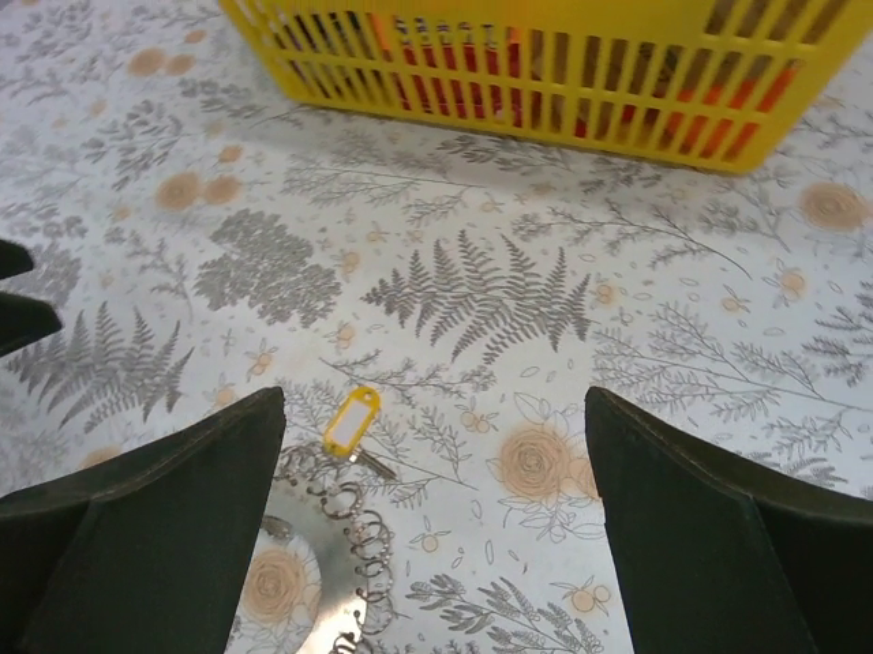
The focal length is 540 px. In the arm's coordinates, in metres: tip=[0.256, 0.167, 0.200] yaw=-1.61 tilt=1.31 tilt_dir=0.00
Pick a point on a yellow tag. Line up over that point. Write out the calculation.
Yellow tag: pixel (359, 409)
Where the gripper would land: (488, 497)
Gap right in the picture ≈ -0.081 m
Gap up in the picture ≈ 0.058 m
Picture right, in the arm's axes = (cos(yaw), sin(yaw)) = (cos(-1.61), sin(-1.61)) = (-0.039, -0.999)
Picture up, in the arm's axes = (-sin(yaw), cos(yaw)) = (0.999, -0.039)
Move = gap right × picture right + gap up × picture up = -0.081 × (-0.039, -0.999) + 0.058 × (0.999, -0.039) = (0.061, 0.079) m
Target = tip + move = (0.256, 0.167) + (0.061, 0.079) = (0.317, 0.246) m
Distance to move = √(0.061² + 0.079²) = 0.100 m
Lined up already (within 0.02 m)? 0.100 ≥ 0.02, so no
